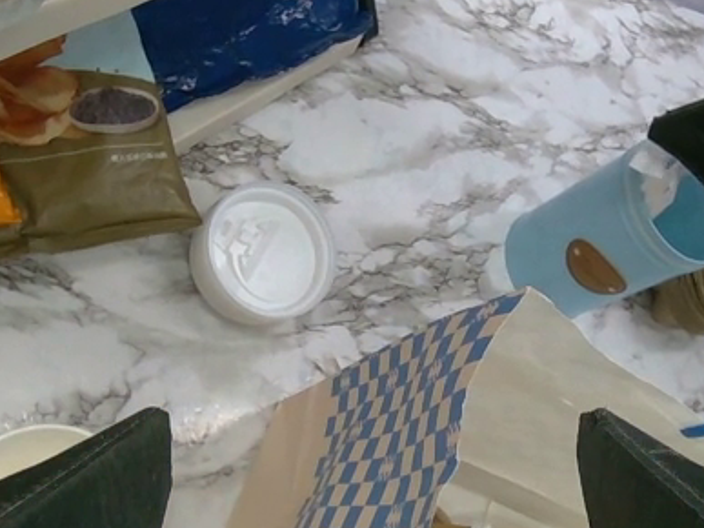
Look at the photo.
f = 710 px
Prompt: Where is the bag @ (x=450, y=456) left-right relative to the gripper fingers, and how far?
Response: Right: 0.8in

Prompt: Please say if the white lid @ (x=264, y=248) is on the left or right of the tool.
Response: Left

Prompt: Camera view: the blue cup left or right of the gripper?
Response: Right

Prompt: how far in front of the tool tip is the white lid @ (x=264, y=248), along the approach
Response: 10.7in

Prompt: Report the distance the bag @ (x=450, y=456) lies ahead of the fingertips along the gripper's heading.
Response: 1.5in

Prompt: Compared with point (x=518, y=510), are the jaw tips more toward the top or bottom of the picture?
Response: Top

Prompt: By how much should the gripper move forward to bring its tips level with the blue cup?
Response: 12.7in

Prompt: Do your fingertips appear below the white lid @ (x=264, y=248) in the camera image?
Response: Yes

